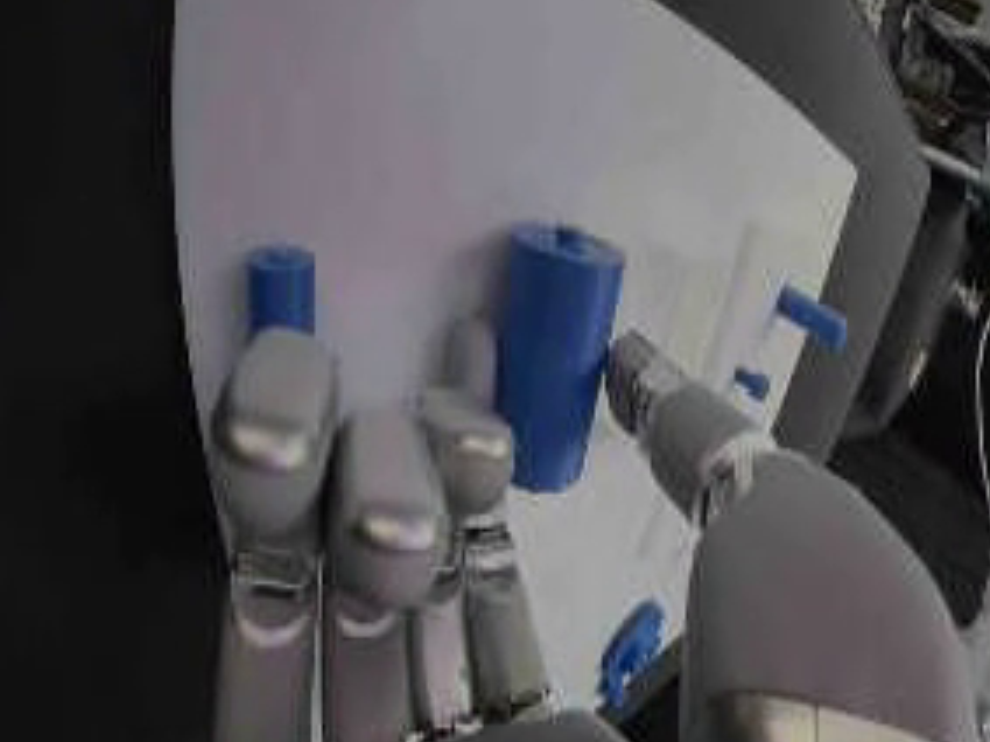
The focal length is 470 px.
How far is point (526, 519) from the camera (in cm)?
18.6
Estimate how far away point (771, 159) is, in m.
0.192
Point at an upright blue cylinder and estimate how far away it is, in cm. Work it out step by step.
Location: (557, 348)
Endpoints: (497, 349), (604, 370)
Size in pixels = √((604 − 497)² + (370 − 349)²) = 109 px
True size ≈ 3.0 cm
Depth = focal length × true size / size in pixels = 470 × 3.0 / 109 = 12.9 cm
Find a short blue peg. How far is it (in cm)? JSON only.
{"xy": [285, 288], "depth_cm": 8.1}
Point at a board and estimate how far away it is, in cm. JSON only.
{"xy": [397, 64], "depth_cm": 8.7}
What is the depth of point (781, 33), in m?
0.162
